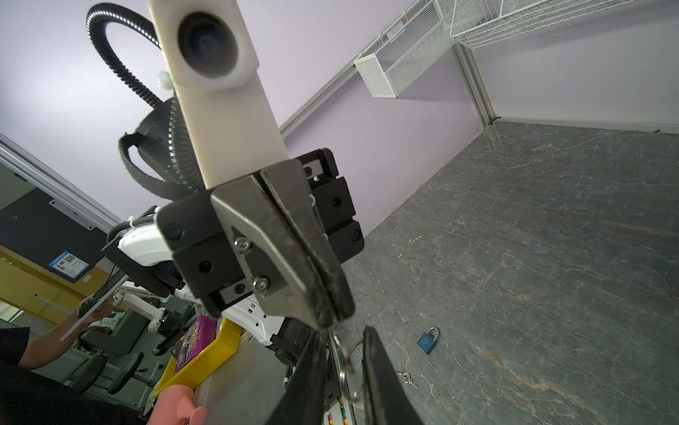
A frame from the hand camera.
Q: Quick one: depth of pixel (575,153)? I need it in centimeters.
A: 48.6
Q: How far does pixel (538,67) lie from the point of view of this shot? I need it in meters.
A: 0.560
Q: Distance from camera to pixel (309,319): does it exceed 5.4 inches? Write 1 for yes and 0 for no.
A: 0
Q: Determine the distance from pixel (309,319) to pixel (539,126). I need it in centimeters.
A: 76.0
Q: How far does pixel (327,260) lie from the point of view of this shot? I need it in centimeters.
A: 7.6
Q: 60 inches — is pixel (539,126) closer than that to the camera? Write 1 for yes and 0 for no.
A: 1
